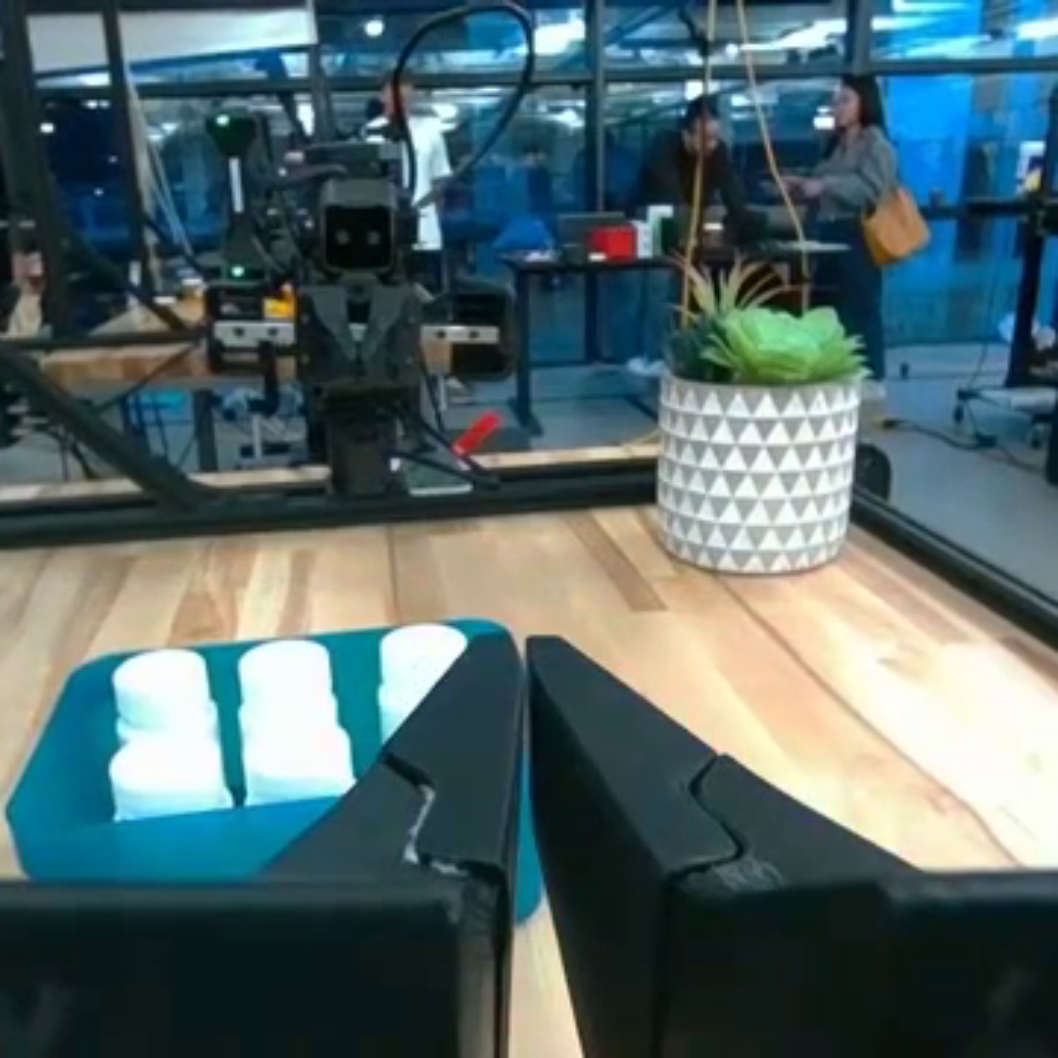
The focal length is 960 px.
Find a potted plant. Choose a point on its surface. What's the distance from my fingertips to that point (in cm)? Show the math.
Where the fingertips would meet: pixel (542, 684), depth ≈ 10.9 cm
Potted plant: pixel (762, 380), depth ≈ 60.6 cm
Ahead = object depth − fingertip depth = 60.6 − 10.9 = 49.7 cm
Right of the fingertips ≈ 18.8 cm
Down from the fingertips ≈ -10.8 cm
Distance = √(ahead² + right² + down²) = √(49.7² + 18.8² + (-10.8)²) = 54.2 cm
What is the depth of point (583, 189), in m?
4.893
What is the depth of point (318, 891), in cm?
3.5
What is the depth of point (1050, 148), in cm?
416.7
